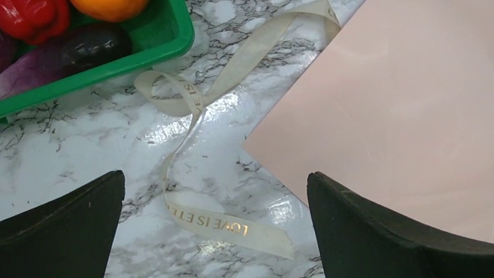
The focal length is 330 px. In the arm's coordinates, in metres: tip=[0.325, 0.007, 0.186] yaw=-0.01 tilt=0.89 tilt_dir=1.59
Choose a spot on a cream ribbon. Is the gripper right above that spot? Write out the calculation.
Cream ribbon: pixel (213, 225)
Spot straight below the gripper: (227, 159)
Offset right in the picture ≈ -0.012 m
Offset up in the picture ≈ -0.064 m
Picture right, in the arm's axes = (cos(yaw), sin(yaw)) = (cos(-0.01), sin(-0.01)) = (1.000, -0.010)
Picture up, in the arm's axes = (-sin(yaw), cos(yaw)) = (0.010, 1.000)
Move = offset right × picture right + offset up × picture up = -0.012 × (1.000, -0.010) + (-0.064) × (0.010, 1.000) = (-0.013, -0.064) m
Goal = tip + move = (0.325, 0.007) + (-0.013, -0.064) = (0.312, -0.057) m
Distance to move = √((-0.013)² + (-0.064)²) = 0.065 m
Lined up (within 0.02 m)? 0.065 ≥ 0.02, so no
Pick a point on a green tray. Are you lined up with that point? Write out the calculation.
Green tray: pixel (162, 33)
Spot straight below the gripper: (227, 159)
Offset right in the picture ≈ -0.061 m
Offset up in the picture ≈ 0.119 m
Picture right, in the arm's axes = (cos(yaw), sin(yaw)) = (cos(-0.01), sin(-0.01)) = (1.000, -0.010)
Picture up, in the arm's axes = (-sin(yaw), cos(yaw)) = (0.010, 1.000)
Move = offset right × picture right + offset up × picture up = -0.061 × (1.000, -0.010) + 0.119 × (0.010, 1.000) = (-0.060, 0.120) m
Goal = tip + move = (0.325, 0.007) + (-0.060, 0.120) = (0.265, 0.127) m
Distance to move = √((-0.060)² + 0.120²) = 0.134 m
Lined up (within 0.02 m)? 0.134 ≥ 0.02, so no
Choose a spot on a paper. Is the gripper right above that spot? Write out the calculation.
Paper: pixel (388, 115)
Spot straight below the gripper: (227, 159)
Offset right in the picture ≈ 0.156 m
Offset up in the picture ≈ 0.043 m
Picture right, in the arm's axes = (cos(yaw), sin(yaw)) = (cos(-0.01), sin(-0.01)) = (1.000, -0.010)
Picture up, in the arm's axes = (-sin(yaw), cos(yaw)) = (0.010, 1.000)
Move = offset right × picture right + offset up × picture up = 0.156 × (1.000, -0.010) + 0.043 × (0.010, 1.000) = (0.156, 0.041) m
Goal = tip + move = (0.325, 0.007) + (0.156, 0.041) = (0.481, 0.048) m
Distance to move = √(0.156² + 0.041²) = 0.161 m
Lined up (within 0.02 m)? 0.161 ≥ 0.02, so no
